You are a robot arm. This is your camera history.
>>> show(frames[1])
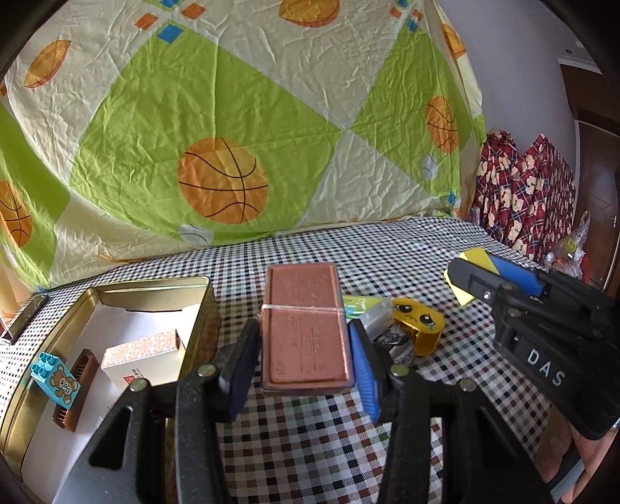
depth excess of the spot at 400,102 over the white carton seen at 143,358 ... 26 cm
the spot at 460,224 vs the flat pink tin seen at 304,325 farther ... the spot at 460,224
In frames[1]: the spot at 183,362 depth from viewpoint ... 14 cm
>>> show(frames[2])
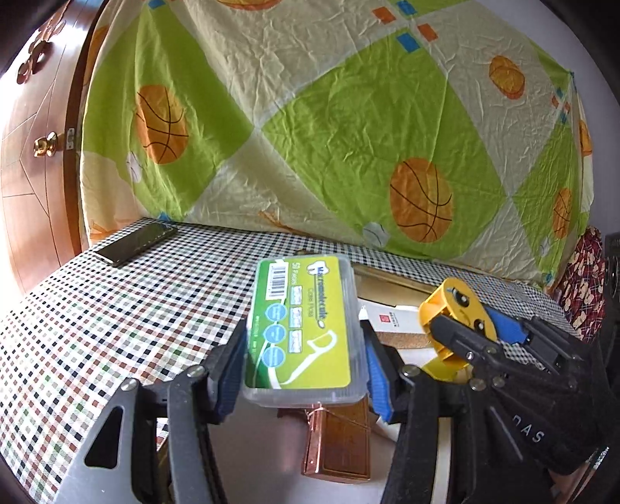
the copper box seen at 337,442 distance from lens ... 11 cm
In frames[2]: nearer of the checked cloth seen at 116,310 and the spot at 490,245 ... the checked cloth seen at 116,310
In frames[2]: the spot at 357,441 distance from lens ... 12 cm
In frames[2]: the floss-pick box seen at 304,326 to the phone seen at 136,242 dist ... 37 cm
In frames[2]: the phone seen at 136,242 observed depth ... 33 cm
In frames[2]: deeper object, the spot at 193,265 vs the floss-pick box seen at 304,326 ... the spot at 193,265
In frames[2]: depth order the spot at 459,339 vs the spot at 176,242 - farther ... the spot at 176,242
